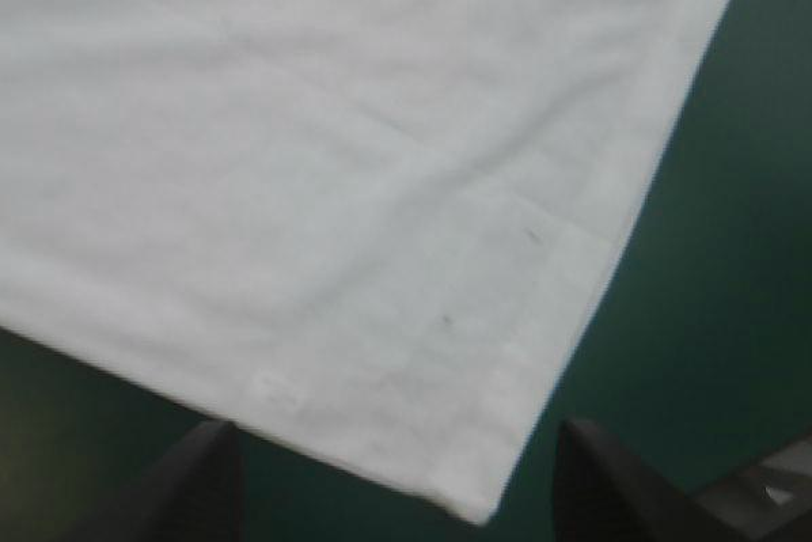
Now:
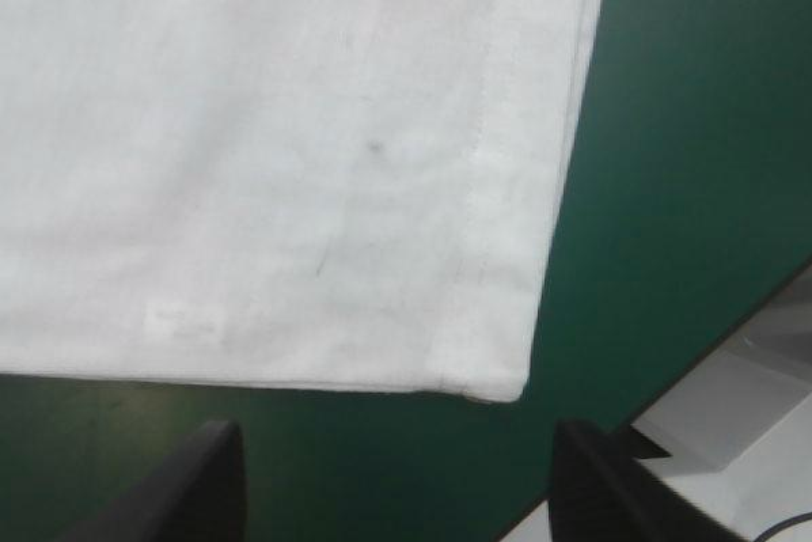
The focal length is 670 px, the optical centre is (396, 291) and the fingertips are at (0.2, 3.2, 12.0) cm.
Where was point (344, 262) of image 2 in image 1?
[398, 387]
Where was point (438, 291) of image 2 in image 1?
[453, 428]
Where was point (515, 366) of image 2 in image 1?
[489, 497]
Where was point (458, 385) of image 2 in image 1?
[445, 499]
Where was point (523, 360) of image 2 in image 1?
[495, 495]
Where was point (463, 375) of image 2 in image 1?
[451, 493]
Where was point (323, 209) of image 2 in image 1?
[399, 348]
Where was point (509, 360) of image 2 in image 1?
[486, 492]
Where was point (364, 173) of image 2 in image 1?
[434, 334]
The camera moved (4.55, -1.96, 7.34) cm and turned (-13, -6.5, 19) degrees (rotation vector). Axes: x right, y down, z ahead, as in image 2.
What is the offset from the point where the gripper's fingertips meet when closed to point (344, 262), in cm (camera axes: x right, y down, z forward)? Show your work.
Match in image 1: (398, 387)
Lens distortion: small
Without the rotation = (398, 387) rotated by (13, 6.5, -19) degrees = (479, 218)
Parallax in x = 479 - 344 = 135 px
Pixels from centre = 479 - 396 = 83 px
Depth = (focal length * move right - pixels from centre * move ahead) / parallax = (670 * 4.55 - 83 * 7.34) / 135 = (3048.5 - 609.22) / 135 = 2439.28 / 135 = 18.1 cm
Right of the camera = (x - centre x) * depth / focal length = (344 - 396) * 18.1 / 670 = -1.4 cm
Down from the camera = (y - centre y) * depth / focal length = (262 - 291) * 18.1 / 670 = -0.8 cm
From the fingertips = (right, down, depth) - fingertips = (-1.4, -0.8, 18.1) - (0.2, 3.2, 12.0) = (-1.6, -4.0, 6.1) cm
Between the fingers? no
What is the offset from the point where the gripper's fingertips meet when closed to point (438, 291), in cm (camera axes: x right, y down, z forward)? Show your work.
Match in image 1: (453, 428)
Lens distortion: small
Without the rotation = (453, 428) rotated by (13, 6.5, -19) degrees = (545, 239)
Parallax in x = 545 - 438 = 107 px
Pixels from centre = 545 - 396 = 149 px
Depth = (focal length * move right - pixels from centre * move ahead) / parallax = (670 * 4.55 - 149 * 7.34) / 107 = (3048.5 - 1093.66) / 107 = 1954.84 / 107 = 18.3 cm
Right of the camera = (x - centre x) * depth / focal length = (438 - 396) * 18.3 / 670 = 1.1 cm
Down from the camera = (y - centre y) * depth / focal length = (291 - 291) * 18.3 / 670 = 0.0 cm
From the fingertips = (right, down, depth) - fingertips = (1.1, 0.0, 18.3) - (0.2, 3.2, 12.0) = (0.9, -3.2, 6.3) cm
Between the fingers? no
